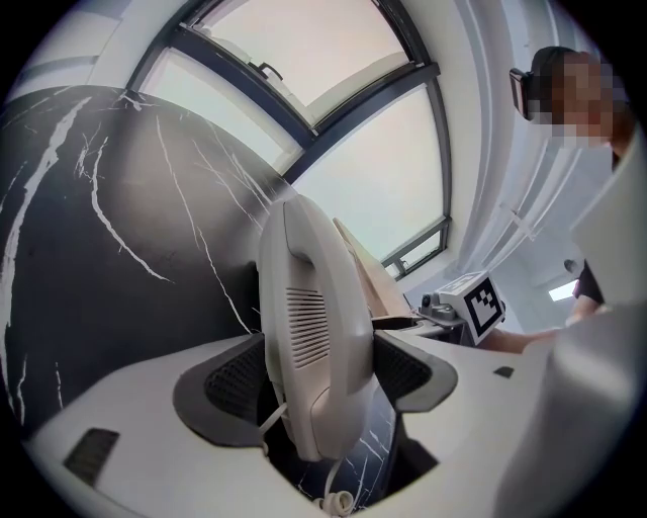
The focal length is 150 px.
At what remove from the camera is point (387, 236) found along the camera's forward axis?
159.8 centimetres

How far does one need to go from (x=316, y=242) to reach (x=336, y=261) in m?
0.019

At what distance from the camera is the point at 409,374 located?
0.207 feet

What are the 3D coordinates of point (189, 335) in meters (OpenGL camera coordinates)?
(-0.082, -0.048, -0.072)

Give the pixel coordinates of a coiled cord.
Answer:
[334, 500]

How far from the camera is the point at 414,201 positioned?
4.248 ft

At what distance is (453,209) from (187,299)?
2.198 m

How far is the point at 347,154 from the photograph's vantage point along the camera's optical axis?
0.824m

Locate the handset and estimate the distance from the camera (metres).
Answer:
[349, 339], 0.088 metres

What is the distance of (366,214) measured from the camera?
126.6cm

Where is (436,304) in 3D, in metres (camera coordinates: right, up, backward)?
(0.159, -0.062, -0.176)

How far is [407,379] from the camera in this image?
6.4 centimetres

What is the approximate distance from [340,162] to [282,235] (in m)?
0.956

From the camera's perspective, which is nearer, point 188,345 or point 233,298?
point 188,345

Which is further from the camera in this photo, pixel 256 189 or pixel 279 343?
pixel 256 189

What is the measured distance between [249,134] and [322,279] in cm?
87.8

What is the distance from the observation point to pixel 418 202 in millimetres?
1314

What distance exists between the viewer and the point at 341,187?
1000mm

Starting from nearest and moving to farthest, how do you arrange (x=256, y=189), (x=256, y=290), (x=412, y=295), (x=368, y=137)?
(x=256, y=290) → (x=256, y=189) → (x=368, y=137) → (x=412, y=295)
